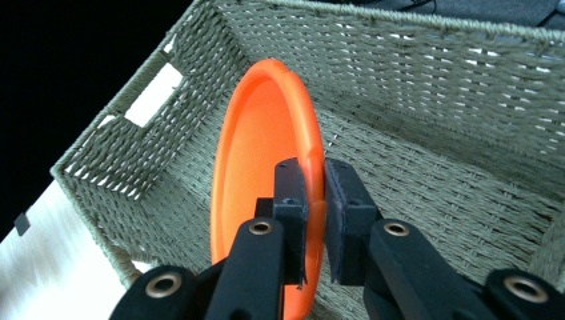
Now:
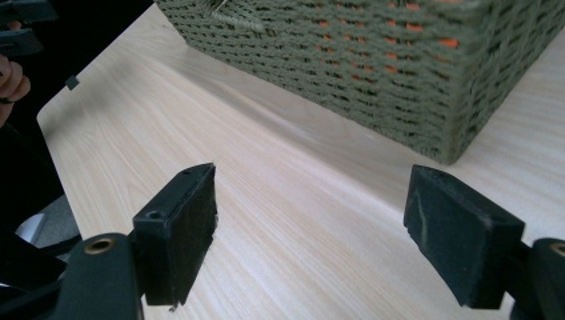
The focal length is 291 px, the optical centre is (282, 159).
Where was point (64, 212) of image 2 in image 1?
hidden
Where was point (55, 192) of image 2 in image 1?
hidden
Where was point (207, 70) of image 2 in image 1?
hidden
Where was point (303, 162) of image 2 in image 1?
out of view
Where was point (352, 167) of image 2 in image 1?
out of view
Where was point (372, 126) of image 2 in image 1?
out of view
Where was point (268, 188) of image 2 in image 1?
out of view
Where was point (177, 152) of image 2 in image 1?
out of view
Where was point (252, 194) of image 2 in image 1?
out of view
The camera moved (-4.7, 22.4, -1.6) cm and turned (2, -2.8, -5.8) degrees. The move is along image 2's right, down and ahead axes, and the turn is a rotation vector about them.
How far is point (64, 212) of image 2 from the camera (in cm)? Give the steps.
Same point in image 1: hidden, so can't triangulate
Estimated depth ≈ 154.0 cm
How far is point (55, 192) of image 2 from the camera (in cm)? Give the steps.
Same point in image 1: hidden, so can't triangulate
Estimated depth ≈ 130.0 cm
